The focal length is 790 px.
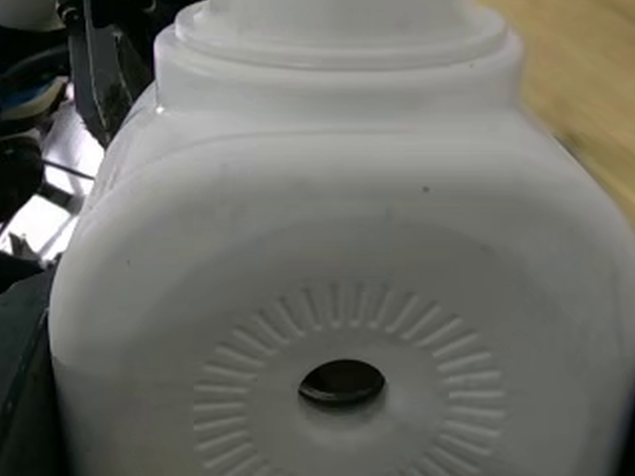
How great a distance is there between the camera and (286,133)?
0.07 meters

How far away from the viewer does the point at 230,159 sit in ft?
0.21

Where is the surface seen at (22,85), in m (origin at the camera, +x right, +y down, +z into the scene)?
(-0.123, -0.063, 0.313)

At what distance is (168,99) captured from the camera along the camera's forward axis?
0.241 ft

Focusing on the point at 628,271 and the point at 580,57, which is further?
the point at 580,57

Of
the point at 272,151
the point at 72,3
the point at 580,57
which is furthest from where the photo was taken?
the point at 580,57

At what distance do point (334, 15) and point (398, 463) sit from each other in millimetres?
43

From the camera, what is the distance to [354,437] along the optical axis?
0.08 meters

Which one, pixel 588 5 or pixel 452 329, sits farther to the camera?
pixel 588 5

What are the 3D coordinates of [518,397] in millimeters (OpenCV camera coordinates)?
(19, 15, 75)

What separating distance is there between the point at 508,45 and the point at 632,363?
3.2cm

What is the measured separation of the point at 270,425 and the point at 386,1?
0.04m

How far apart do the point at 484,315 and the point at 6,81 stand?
28.6 cm

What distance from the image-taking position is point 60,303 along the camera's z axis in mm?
70

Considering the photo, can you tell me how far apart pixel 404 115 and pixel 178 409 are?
3.4 centimetres

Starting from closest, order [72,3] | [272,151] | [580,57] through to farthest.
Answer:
[272,151]
[72,3]
[580,57]

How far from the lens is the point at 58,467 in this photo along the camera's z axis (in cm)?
7.7

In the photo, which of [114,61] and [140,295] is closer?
[140,295]

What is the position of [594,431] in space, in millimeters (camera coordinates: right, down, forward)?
(26, 18, 78)

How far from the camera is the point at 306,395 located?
0.255ft

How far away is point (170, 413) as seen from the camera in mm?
73

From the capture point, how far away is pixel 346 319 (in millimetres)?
70
